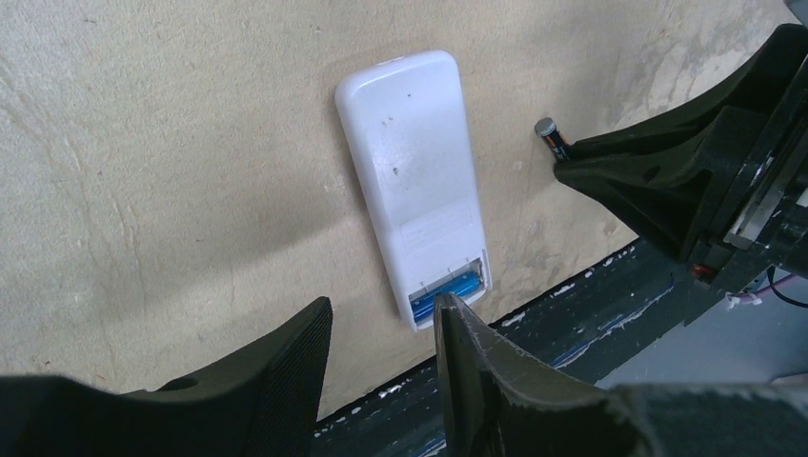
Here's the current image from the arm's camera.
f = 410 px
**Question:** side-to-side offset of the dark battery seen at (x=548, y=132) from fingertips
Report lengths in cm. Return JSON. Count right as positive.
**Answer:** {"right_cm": 8.4}

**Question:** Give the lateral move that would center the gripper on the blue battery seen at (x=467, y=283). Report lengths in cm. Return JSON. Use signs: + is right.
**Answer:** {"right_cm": 3.9}

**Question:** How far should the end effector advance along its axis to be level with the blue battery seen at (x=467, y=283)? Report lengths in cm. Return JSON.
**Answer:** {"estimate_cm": 4.7}

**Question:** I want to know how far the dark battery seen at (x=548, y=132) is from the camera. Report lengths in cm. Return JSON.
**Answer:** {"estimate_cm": 22.5}

